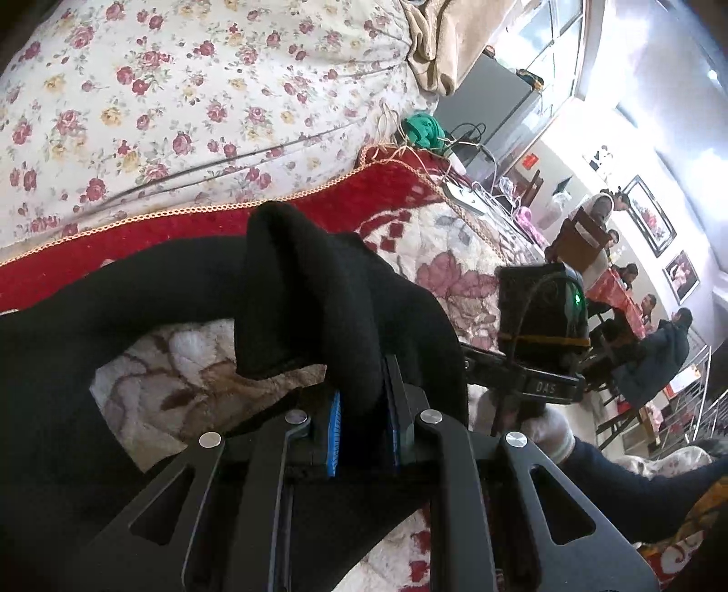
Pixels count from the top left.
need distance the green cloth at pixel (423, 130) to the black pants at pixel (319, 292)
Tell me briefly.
I get 65.3 cm.
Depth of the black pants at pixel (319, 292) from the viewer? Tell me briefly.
It's 11.0 cm away.
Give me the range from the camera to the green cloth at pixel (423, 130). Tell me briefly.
Close to 58.9 cm.
